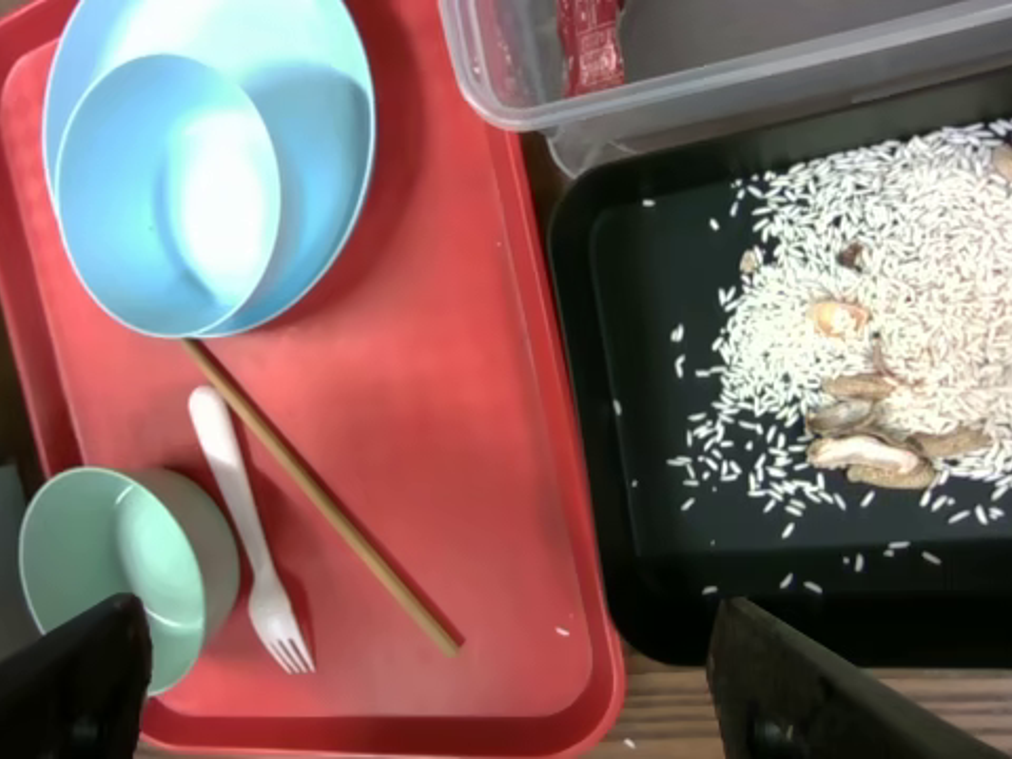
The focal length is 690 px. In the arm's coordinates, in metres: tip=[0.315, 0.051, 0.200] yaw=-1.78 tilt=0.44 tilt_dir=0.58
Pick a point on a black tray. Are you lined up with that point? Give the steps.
Black tray: at (606, 422)
Going straight down, the gripper lands at: (577, 416)
Error right in the picture ≈ 0.009 m
Error up in the picture ≈ -0.006 m
Picture right, in the arm's axes = (cos(yaw), sin(yaw)) = (cos(-1.78), sin(-1.78)) = (-0.208, -0.978)
Picture up, in the arm's axes = (-sin(yaw), cos(yaw)) = (0.978, -0.208)
Move = error right × picture right + error up × picture up = 0.009 × (-0.208, -0.978) + (-0.006) × (0.978, -0.208) = (-0.008, -0.008) m
Goal = tip + move = (0.315, 0.051) + (-0.008, -0.008) = (0.307, 0.043) m
Length of the move = √((-0.008)² + (-0.008)²) = 0.011 m
Lined up (within 0.02 m)? 0.011 < 0.02, so yes
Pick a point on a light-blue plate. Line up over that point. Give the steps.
Light-blue plate: at (313, 85)
Going straight down, the gripper lands at: (577, 416)
Error right in the picture ≈ -0.123 m
Error up in the picture ≈ 0.140 m
Picture right, in the arm's axes = (cos(yaw), sin(yaw)) = (cos(-1.78), sin(-1.78)) = (-0.208, -0.978)
Picture up, in the arm's axes = (-sin(yaw), cos(yaw)) = (0.978, -0.208)
Move = error right × picture right + error up × picture up = -0.123 × (-0.208, -0.978) + 0.140 × (0.978, -0.208) = (0.163, 0.091) m
Goal = tip + move = (0.315, 0.051) + (0.163, 0.091) = (0.478, 0.142) m
Length of the move = √(0.163² + 0.091²) = 0.187 m
Lined up before the move (within 0.02 m)? 0.187 ≥ 0.02, so no
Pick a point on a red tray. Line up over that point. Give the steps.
Red tray: at (496, 317)
Going straight down, the gripper lands at: (577, 416)
Error right in the picture ≈ -0.039 m
Error up in the picture ≈ 0.037 m
Picture right, in the arm's axes = (cos(yaw), sin(yaw)) = (cos(-1.78), sin(-1.78)) = (-0.208, -0.978)
Picture up, in the arm's axes = (-sin(yaw), cos(yaw)) = (0.978, -0.208)
Move = error right × picture right + error up × picture up = -0.039 × (-0.208, -0.978) + 0.037 × (0.978, -0.208) = (0.044, 0.030) m
Goal = tip + move = (0.315, 0.051) + (0.044, 0.030) = (0.359, 0.081) m
Length of the move = √(0.044² + 0.030²) = 0.053 m
Lined up before the move (within 0.02 m)? 0.053 ≥ 0.02, so no
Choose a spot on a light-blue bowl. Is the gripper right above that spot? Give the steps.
Light-blue bowl: at (171, 171)
Going straight down, the gripper lands at: (577, 416)
Error right in the picture ≈ -0.206 m
Error up in the picture ≈ 0.107 m
Picture right, in the arm's axes = (cos(yaw), sin(yaw)) = (cos(-1.78), sin(-1.78)) = (-0.208, -0.978)
Picture up, in the arm's axes = (-sin(yaw), cos(yaw)) = (0.978, -0.208)
Move = error right × picture right + error up × picture up = -0.206 × (-0.208, -0.978) + 0.107 × (0.978, -0.208) = (0.147, 0.179) m
Goal = tip + move = (0.315, 0.051) + (0.147, 0.179) = (0.462, 0.230) m
Length of the move = √(0.147² + 0.179²) = 0.232 m
Lined up (within 0.02 m)? 0.232 ≥ 0.02, so no
